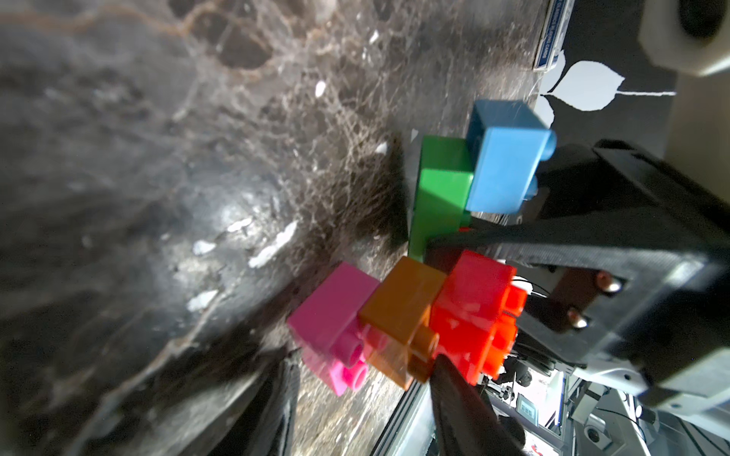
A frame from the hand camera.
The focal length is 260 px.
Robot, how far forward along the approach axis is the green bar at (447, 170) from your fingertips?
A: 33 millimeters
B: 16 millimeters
A
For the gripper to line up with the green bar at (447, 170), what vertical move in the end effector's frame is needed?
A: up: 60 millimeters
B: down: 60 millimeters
A
